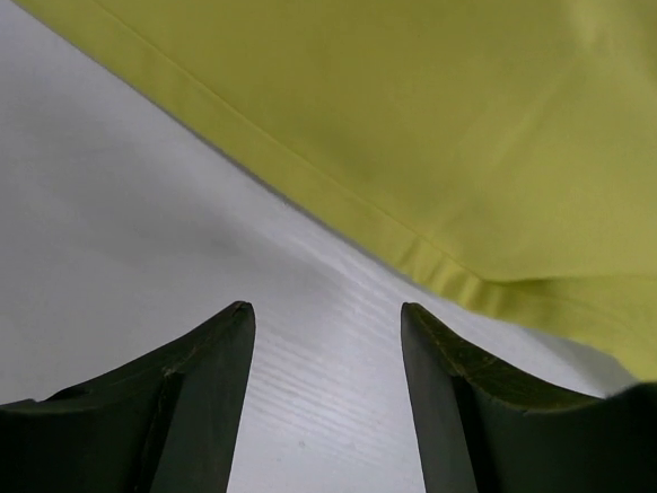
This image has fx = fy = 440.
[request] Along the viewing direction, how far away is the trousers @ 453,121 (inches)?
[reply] 6.0 in
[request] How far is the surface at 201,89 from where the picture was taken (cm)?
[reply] 15.4 cm
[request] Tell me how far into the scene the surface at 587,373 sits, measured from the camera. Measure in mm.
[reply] 218 mm
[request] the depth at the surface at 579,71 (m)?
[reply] 0.152 m
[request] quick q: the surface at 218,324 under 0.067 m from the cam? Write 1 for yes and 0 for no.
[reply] 0
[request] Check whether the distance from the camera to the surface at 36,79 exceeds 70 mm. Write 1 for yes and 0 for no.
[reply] 1
